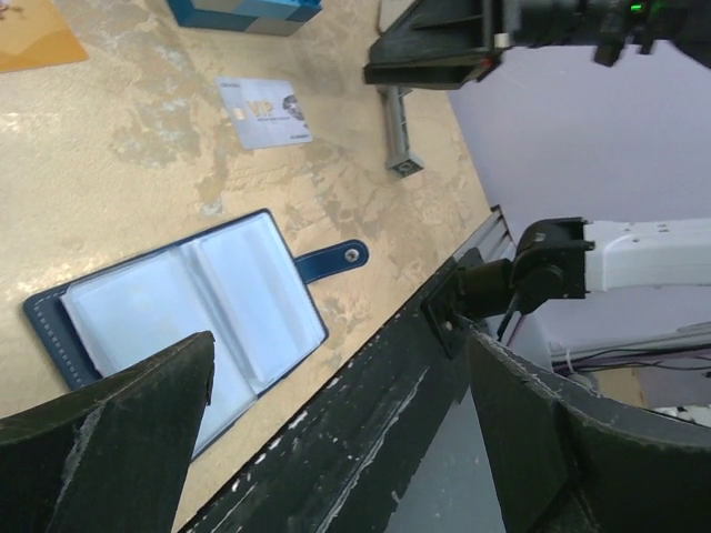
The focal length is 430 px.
By my estimate, the surface at <190, 451> is 4.9 inches from the camera.
Between the surface at <211, 260> and the surface at <622, 444>, the one lying at greater depth is the surface at <211, 260>.
Between the surface at <342, 17> and the surface at <163, 162>, the one that lies farther from the camera is the surface at <342, 17>.
